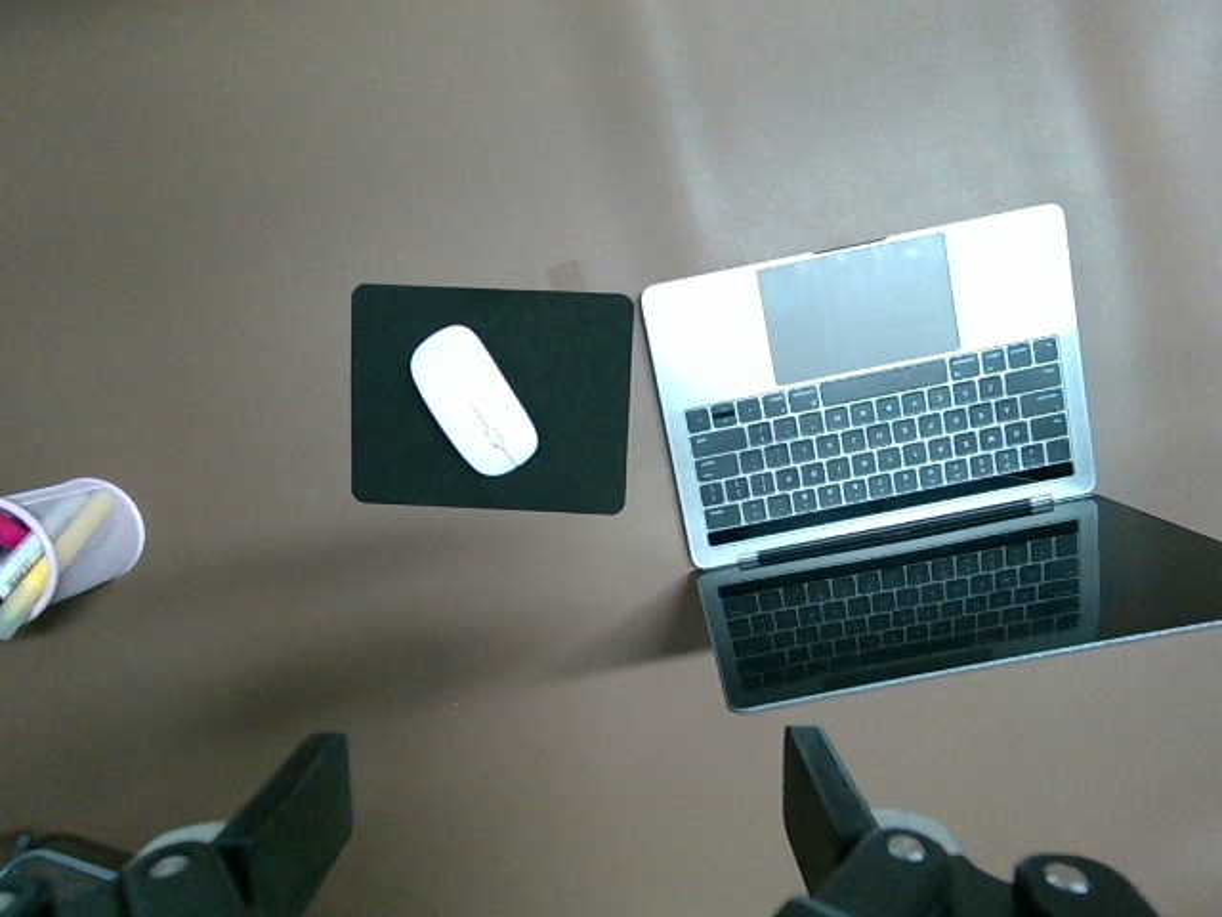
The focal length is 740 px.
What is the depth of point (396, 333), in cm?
53.9
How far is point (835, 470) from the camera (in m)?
0.54
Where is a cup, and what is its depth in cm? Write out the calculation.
Location: (73, 533)
Opposite edges: (24, 493), (80, 593)
Span in pixels = √((80 − 24)² + (593 − 493)²) = 115 px
Real span ≈ 7.7 cm
Distance = focal length × real span ÷ span in pixels = 740 × 7.7 ÷ 115 = 49.5 cm
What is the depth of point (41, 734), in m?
0.59
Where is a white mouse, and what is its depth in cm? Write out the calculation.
Location: (468, 396)
Opposite edges: (431, 337), (515, 469)
Span in pixels = √((515 − 431)² + (469 − 337)²) = 156 px
Real span ≈ 11.2 cm
Distance = focal length × real span ÷ span in pixels = 740 × 11.2 ÷ 156 = 53.1 cm
